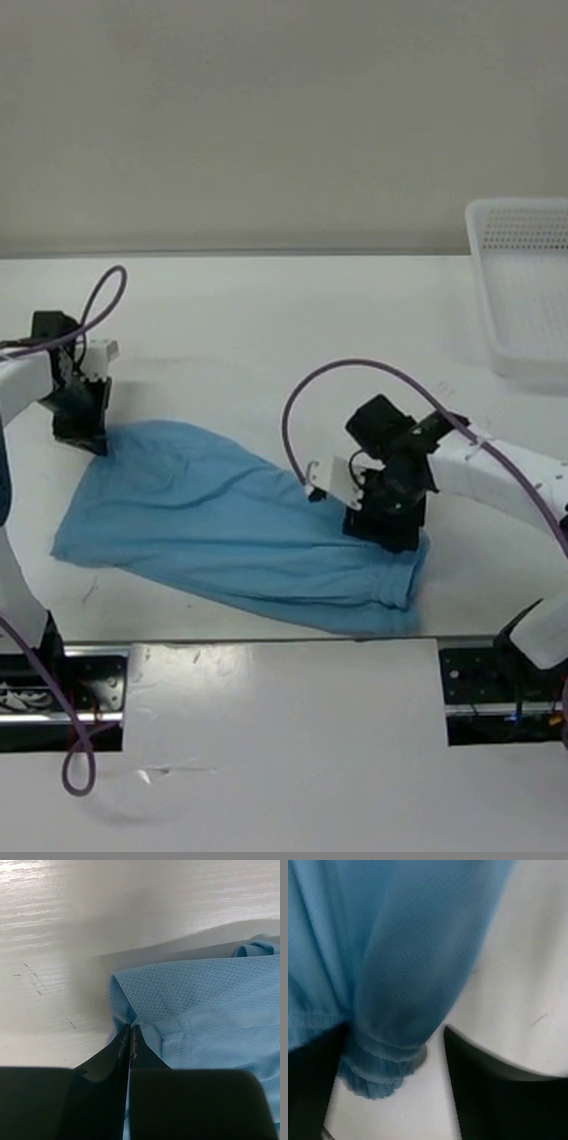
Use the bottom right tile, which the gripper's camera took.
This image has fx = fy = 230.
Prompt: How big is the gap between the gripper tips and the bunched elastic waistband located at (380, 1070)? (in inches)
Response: About 1.0 inches.

